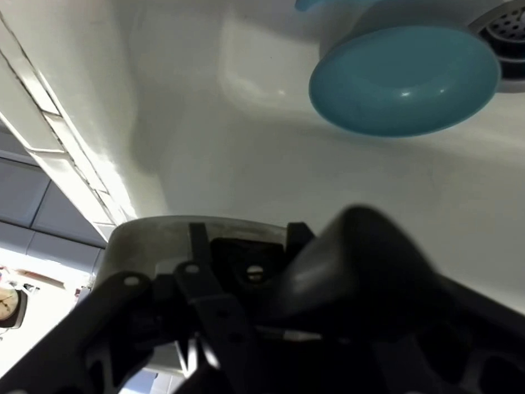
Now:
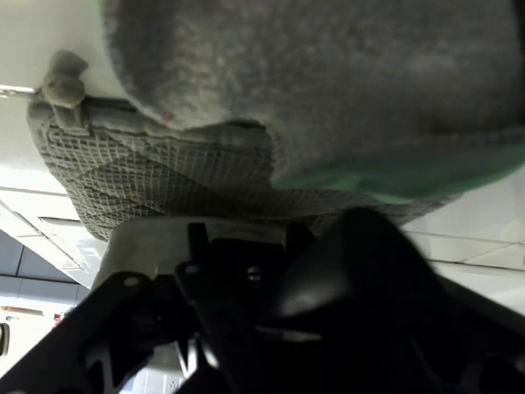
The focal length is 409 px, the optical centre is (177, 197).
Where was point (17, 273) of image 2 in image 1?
[31, 225]
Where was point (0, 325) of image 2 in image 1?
[17, 292]
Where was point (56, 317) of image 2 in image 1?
[76, 294]
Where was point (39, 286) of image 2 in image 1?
[55, 244]
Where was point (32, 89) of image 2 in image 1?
out of view
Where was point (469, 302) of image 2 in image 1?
on the gripper
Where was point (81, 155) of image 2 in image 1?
out of view
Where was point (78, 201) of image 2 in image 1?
out of view
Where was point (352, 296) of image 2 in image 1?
on the gripper
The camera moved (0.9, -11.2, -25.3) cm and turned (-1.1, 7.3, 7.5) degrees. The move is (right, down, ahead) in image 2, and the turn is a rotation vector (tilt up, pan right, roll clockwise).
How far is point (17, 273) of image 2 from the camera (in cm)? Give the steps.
Match in image 1: (31, 225)
Lens distortion: small
Without the rotation = (31, 225) rotated by (1.1, -7.3, -7.5) degrees = (-26, 242)
Parallax in x = -26 − 17 = -43 px
Pixels from centre = -26 − 177 = -203 px
Depth = (focal length × move right − pixels from centre × move ahead) ÷ parallax = (409 × 0.9 − (-203) × (-25.3)) ÷ (-43) = (368.1 − 5135.9) ÷ (-43) = -4767.8 ÷ (-43) = 110.9 cm
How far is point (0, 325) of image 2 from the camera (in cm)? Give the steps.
Match in image 1: (17, 292)
Lens distortion: small
Without the rotation = (17, 292) rotated by (1.1, -7.3, -7.5) degrees = (-31, 314)
Parallax in x = -31 − 0 = -31 px
Pixels from centre = -31 − 177 = -208 px
Depth = (focal length × move right − pixels from centre × move ahead) ÷ parallax = (409 × 0.9 − (-208) × (-25.3)) ÷ (-31) = (368.1 − 5262.4) ÷ (-31) = -4894.3 ÷ (-31) = 157.9 cm
